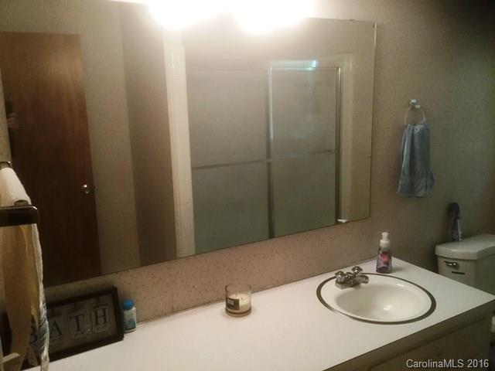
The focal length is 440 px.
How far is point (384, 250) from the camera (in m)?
2.041
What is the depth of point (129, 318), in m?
1.552
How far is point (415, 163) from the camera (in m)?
2.148
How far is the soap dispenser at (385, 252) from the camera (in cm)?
207.1
